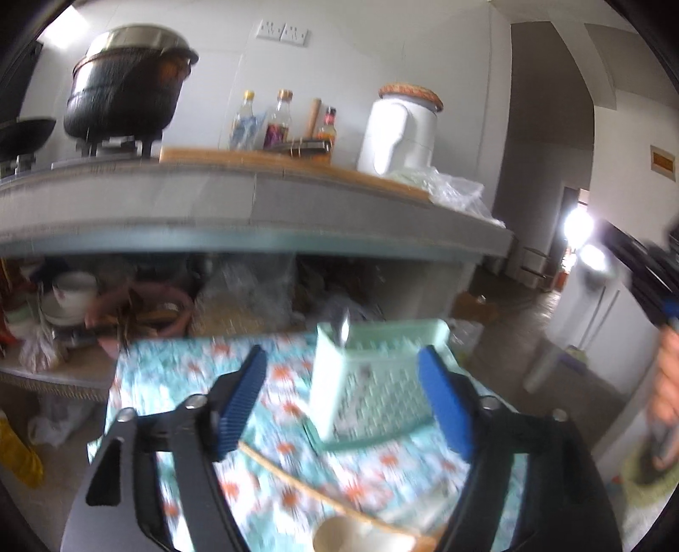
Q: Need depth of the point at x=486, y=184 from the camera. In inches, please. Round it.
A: 48 inches or so.
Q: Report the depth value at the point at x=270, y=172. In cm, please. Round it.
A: 27 centimetres from the camera.
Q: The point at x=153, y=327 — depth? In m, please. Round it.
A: 0.43 metres from the camera.
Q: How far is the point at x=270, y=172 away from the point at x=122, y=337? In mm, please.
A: That's roughly 377 millimetres.
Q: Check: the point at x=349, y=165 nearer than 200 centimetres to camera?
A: yes
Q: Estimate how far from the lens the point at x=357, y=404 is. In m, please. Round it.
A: Roughly 0.24 metres.
